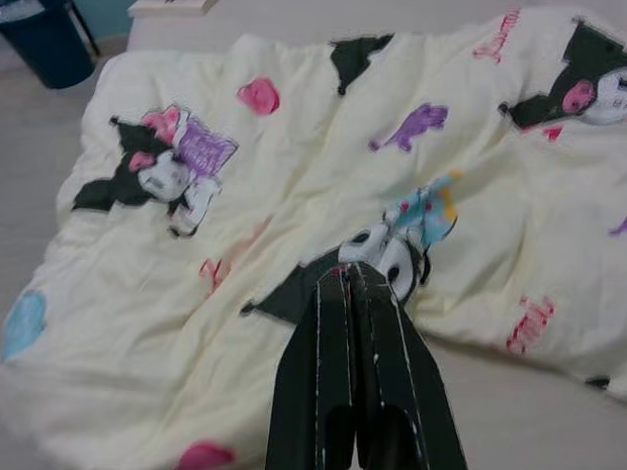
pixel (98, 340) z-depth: 44 centimeters
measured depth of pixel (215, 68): 68 centimeters
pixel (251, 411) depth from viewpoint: 37 centimeters
